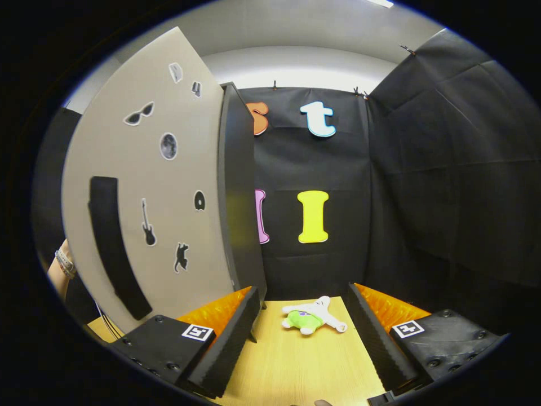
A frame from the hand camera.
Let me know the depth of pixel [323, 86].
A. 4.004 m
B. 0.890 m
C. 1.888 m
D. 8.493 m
B.
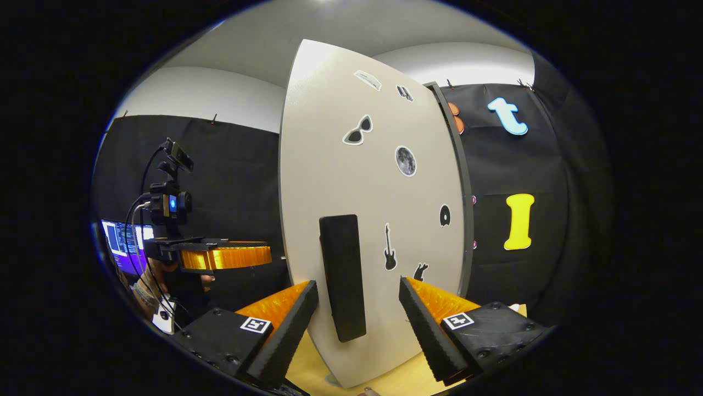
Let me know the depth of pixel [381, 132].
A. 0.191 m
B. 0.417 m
A.
